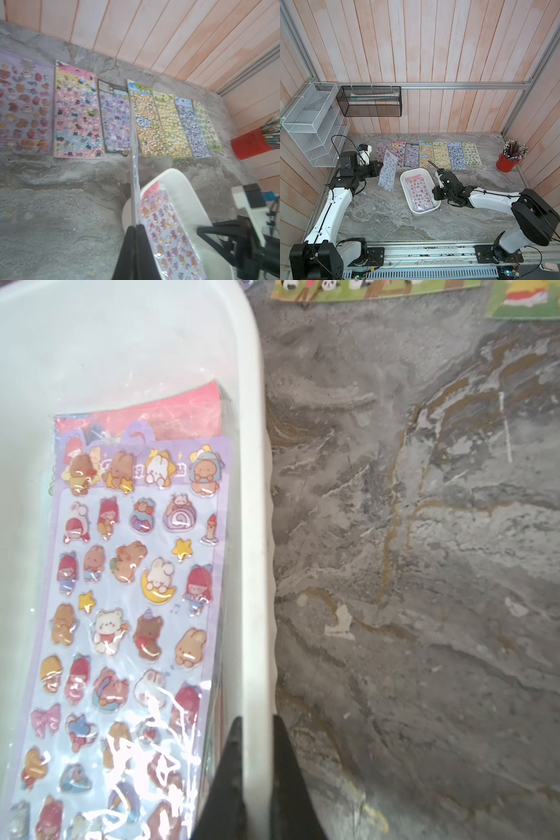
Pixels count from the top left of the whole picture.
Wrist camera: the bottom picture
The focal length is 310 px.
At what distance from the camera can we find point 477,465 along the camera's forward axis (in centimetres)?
12.7

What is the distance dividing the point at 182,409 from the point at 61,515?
7.4cm

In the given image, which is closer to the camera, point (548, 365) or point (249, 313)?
point (249, 313)

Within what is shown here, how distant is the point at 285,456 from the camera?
154mm

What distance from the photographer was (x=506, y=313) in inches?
5.17

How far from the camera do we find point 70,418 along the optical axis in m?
0.15

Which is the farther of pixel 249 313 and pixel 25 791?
pixel 25 791

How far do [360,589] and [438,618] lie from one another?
30 millimetres

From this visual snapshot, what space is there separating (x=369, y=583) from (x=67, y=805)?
150 mm

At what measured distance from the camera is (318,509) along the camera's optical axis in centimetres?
14.5

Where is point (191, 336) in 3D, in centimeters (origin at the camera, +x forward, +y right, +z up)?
(12.4, -3.6, 8.5)

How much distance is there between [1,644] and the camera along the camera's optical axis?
147 millimetres

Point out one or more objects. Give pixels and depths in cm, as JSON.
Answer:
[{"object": "stickers", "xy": [130, 595], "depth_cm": 13.0}]

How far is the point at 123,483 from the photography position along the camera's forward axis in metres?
0.14

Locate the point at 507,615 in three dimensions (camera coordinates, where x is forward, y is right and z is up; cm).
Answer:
(11.8, 8.1, -1.8)

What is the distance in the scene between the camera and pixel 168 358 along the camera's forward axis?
135 millimetres

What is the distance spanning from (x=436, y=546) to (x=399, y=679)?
2.00 inches
